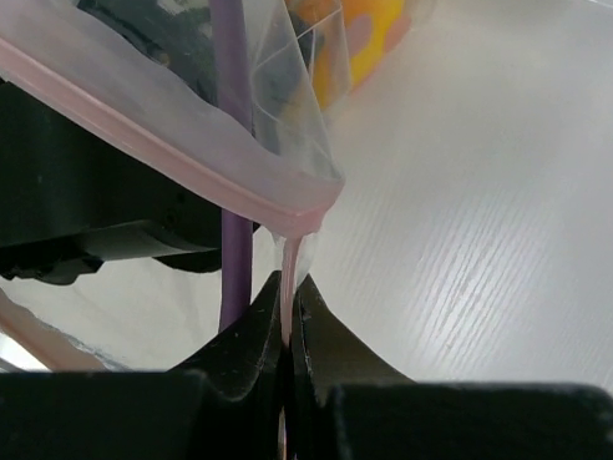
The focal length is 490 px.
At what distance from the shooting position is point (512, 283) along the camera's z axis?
13.51 inches

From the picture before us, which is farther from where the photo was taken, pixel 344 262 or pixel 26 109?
pixel 344 262

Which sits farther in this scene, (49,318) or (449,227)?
(49,318)

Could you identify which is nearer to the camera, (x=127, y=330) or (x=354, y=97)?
(x=354, y=97)

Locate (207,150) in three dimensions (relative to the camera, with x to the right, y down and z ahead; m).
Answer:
(-0.024, -0.019, 0.116)

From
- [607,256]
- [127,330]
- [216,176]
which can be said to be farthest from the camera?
[127,330]

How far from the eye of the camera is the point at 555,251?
0.34m

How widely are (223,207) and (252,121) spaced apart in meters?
0.03

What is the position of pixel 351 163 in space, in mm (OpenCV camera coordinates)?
(33, -47, 349)

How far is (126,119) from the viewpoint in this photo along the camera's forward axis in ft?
0.34

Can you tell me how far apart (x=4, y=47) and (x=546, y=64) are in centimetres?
32.9

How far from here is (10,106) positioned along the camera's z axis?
121mm

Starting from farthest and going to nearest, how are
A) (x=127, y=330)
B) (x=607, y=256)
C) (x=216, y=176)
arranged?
(x=127, y=330)
(x=607, y=256)
(x=216, y=176)

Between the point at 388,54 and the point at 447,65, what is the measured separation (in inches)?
1.65

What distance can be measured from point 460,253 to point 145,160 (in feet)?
0.92

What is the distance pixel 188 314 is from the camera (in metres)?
0.38

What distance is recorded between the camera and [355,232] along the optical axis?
354 mm

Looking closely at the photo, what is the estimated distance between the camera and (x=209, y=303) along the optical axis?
0.37 meters

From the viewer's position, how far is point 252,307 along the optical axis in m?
0.11

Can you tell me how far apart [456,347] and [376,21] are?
0.23m

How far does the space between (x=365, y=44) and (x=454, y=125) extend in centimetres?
8.3

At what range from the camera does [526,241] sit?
339mm

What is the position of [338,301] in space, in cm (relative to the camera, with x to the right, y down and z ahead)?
(2.3, 5.2, 36.1)
